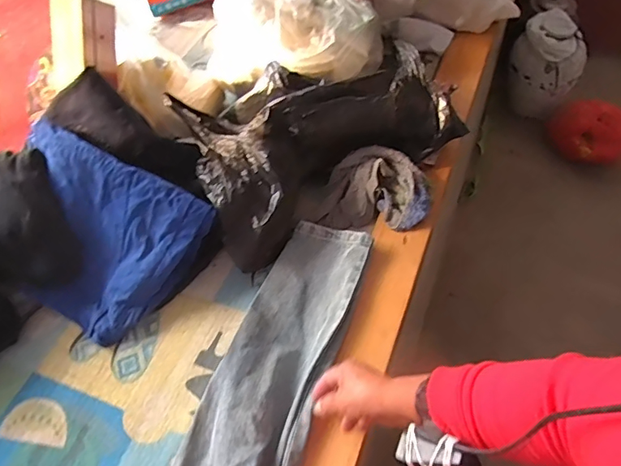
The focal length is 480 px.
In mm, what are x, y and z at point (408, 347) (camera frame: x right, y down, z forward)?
(329, 381, 1585)

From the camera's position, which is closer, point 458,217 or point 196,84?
point 196,84

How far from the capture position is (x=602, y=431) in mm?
291

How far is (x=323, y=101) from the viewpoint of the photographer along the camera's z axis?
778 millimetres

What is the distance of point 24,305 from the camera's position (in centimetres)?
78.4

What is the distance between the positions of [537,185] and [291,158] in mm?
1304

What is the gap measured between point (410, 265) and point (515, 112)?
141.1cm

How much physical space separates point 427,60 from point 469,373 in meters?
0.870

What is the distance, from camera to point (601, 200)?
167.2cm

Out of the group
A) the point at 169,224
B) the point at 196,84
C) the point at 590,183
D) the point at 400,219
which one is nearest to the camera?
the point at 169,224

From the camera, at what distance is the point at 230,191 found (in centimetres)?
75.2

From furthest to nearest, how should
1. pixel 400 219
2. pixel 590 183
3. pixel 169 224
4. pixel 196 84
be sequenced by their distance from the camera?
pixel 590 183 > pixel 196 84 > pixel 400 219 > pixel 169 224

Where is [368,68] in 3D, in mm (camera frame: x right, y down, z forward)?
(126, -355, 1025)

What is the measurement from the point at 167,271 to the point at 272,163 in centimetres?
23.7

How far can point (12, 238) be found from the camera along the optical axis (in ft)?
2.435

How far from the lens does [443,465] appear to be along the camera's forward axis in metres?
0.424

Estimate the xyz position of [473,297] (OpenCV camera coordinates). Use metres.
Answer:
(0.572, 0.226, 1.651)

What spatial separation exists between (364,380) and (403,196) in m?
0.369

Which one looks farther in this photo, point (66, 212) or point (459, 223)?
point (459, 223)

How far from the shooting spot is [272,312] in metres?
0.733

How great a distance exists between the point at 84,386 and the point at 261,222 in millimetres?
363

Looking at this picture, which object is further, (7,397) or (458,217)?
(458,217)

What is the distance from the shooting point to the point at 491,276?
1.670 metres
